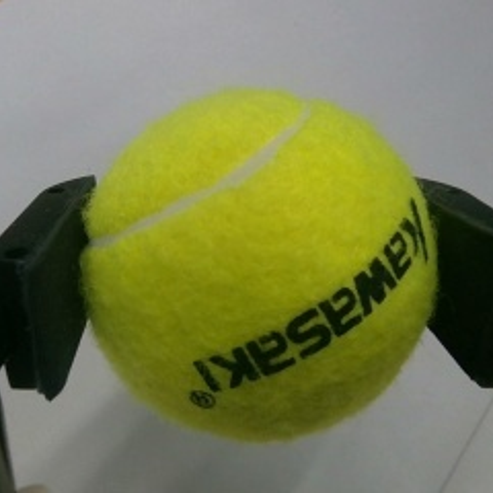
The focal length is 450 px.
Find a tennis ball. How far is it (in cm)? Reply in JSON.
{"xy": [259, 270], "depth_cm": 7.3}
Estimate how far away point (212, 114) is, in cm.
8.4
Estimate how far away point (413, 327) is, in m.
0.083
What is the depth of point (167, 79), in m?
0.224
